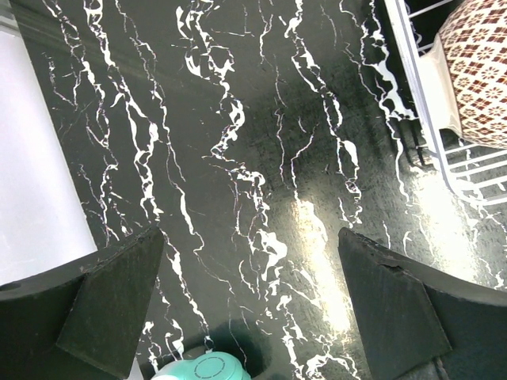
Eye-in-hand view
<question>In normalised coordinates running from -1 at the left edge to +1 at the right edge, is the dish rack seen at (472, 169)'s horizontal coordinate positive or negative?</question>
<answer>Positive</answer>
<question>Splitting the image down the middle, would the left piece hold less or more of the dish rack seen at (472, 169) than the right piece?</question>
<answer>Less</answer>
